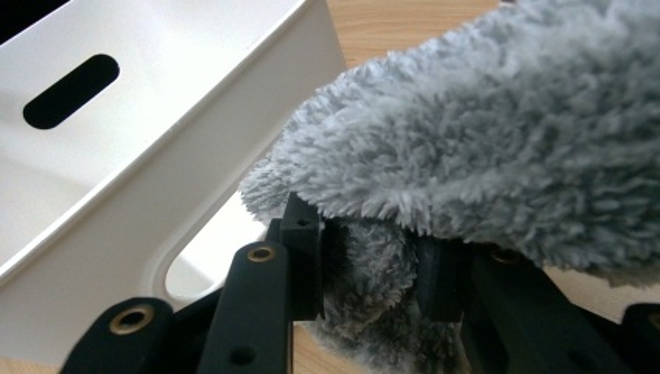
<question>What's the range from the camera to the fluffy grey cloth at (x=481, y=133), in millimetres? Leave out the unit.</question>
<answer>64</answer>
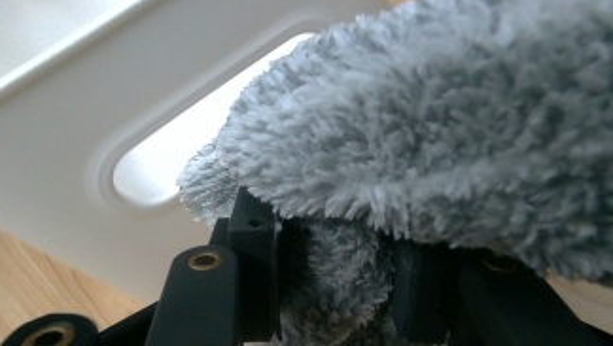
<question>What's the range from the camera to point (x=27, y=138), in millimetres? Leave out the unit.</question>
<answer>115</answer>
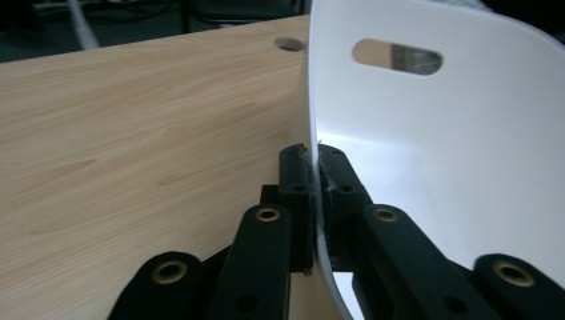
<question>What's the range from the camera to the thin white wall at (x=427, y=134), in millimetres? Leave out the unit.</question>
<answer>284</answer>
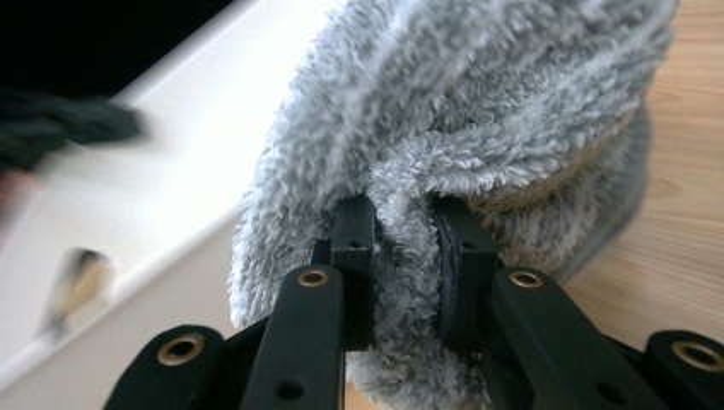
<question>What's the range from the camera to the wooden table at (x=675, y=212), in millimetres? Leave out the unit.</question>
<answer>183</answer>
